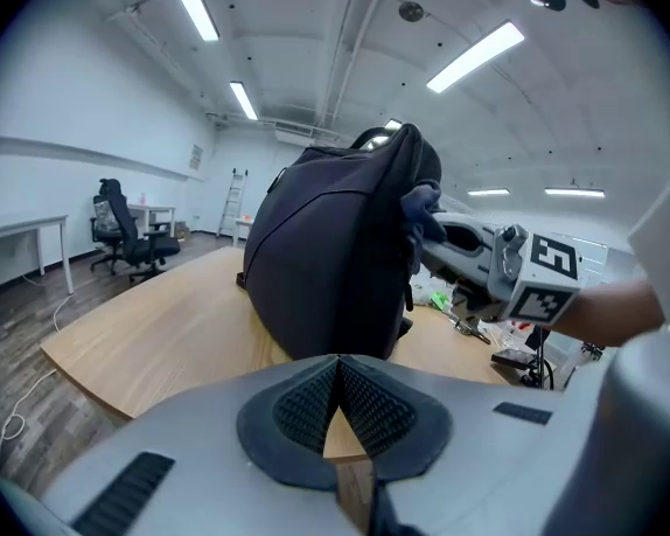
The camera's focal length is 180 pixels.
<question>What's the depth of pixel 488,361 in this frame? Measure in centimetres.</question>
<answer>33.2cm.</answer>
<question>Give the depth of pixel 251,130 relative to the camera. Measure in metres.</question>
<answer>3.823m.</answer>
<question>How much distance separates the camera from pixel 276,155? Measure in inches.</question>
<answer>162.5in.</answer>
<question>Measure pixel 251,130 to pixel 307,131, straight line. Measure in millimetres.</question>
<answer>1691mm.</answer>
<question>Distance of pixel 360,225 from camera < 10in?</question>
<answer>Yep.</answer>
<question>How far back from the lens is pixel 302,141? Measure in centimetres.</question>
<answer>381.9cm.</answer>
